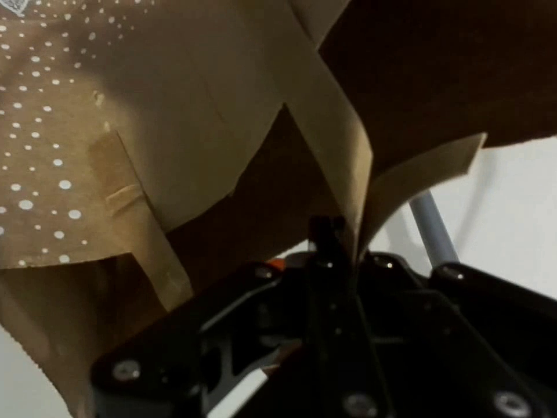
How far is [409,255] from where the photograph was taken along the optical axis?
628 mm

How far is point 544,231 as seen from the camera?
0.621m

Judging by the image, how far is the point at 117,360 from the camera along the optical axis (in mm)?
87

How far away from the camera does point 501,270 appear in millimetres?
595

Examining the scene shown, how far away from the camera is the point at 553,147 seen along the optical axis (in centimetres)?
70.9

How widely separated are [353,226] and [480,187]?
61.7cm

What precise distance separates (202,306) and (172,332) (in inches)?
0.45

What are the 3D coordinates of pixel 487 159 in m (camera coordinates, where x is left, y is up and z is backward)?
(-0.336, 0.080, -0.708)

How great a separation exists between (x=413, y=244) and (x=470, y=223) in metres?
0.091

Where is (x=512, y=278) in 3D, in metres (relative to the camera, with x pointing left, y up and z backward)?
(-0.310, -0.093, -0.585)

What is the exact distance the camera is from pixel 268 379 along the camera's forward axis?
0.282ft

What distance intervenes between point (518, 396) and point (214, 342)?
0.061 m

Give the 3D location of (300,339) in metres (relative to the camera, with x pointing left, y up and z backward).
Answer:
(-0.006, -0.039, -0.126)

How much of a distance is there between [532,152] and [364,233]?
691 millimetres

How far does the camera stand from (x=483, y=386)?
7.4 centimetres

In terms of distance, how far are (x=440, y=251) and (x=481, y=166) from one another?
0.312 meters

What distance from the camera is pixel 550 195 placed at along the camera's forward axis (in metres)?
0.655

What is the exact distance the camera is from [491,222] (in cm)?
64.1
